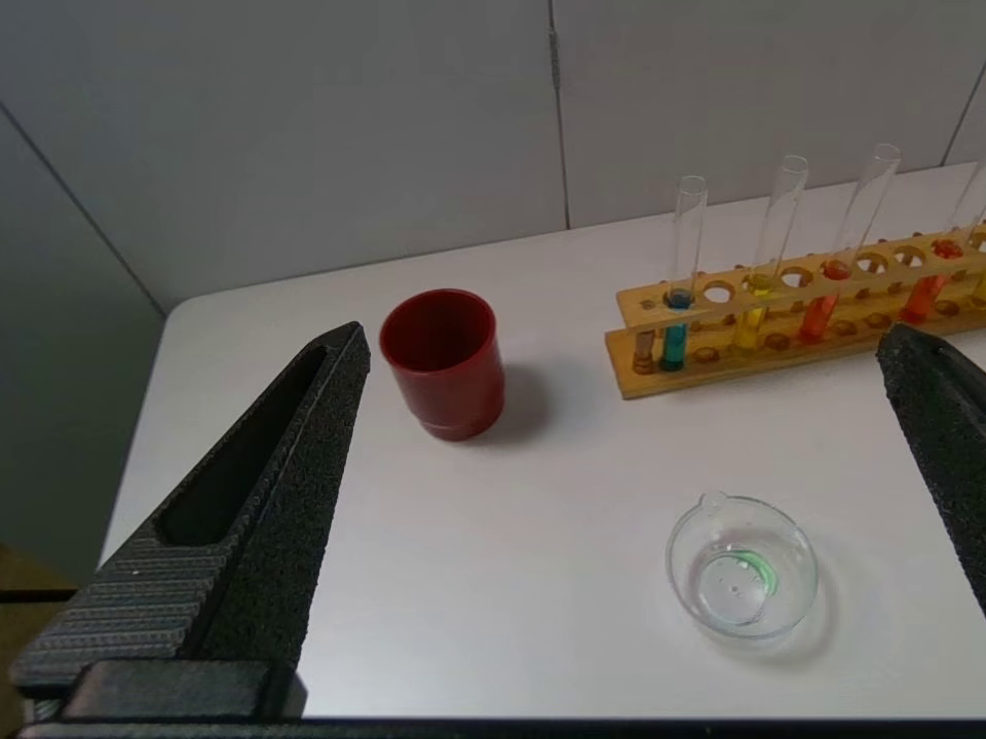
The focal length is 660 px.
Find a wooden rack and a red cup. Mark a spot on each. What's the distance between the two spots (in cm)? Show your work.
Wooden rack: at (893, 258), depth ≈ 47.3 cm
Red cup: at (437, 332), depth ≈ 51.1 cm
Gap across the image ≈ 33.8 cm
Depth gap = 51.1 − 47.3 = 3.8 cm
Distance = √(gap across the image² + depth gap²) = √(33.8² + 3.8²) = 34.0 cm
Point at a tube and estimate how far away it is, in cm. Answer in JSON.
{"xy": [884, 160], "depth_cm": 39.6}
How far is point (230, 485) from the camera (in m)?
0.085
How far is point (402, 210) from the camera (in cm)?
61.5
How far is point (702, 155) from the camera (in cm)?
63.1
